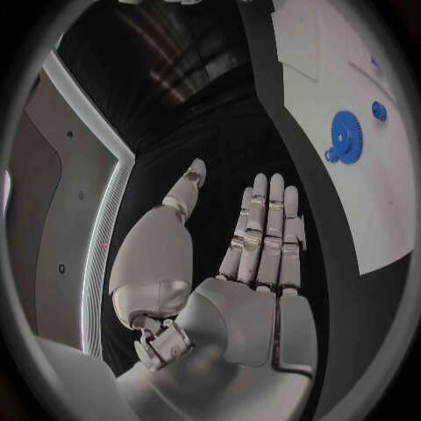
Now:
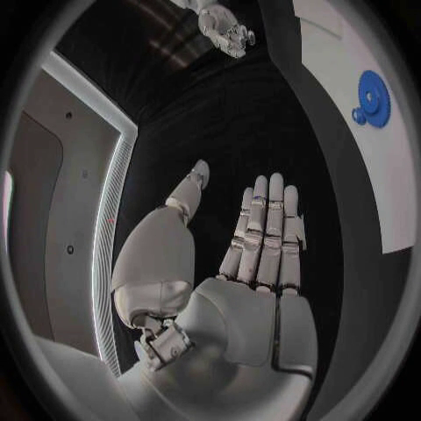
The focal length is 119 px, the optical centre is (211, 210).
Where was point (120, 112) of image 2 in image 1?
[119, 139]
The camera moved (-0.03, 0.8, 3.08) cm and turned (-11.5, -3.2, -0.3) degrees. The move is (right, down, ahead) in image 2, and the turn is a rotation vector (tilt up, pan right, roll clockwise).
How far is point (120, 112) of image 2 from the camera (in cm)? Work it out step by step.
Same point in image 1: (119, 139)
Lens distortion: too large to triangulate
Estimated depth ≈ 118.8 cm
